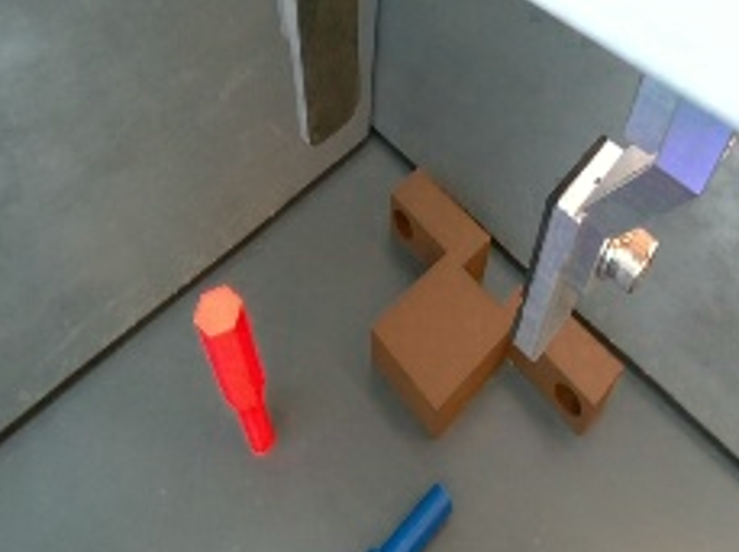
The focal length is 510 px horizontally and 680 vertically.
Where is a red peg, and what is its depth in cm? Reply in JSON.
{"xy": [221, 317], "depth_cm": 23.4}
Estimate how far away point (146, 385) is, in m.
0.332
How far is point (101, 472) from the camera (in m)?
0.305
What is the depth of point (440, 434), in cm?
31.6
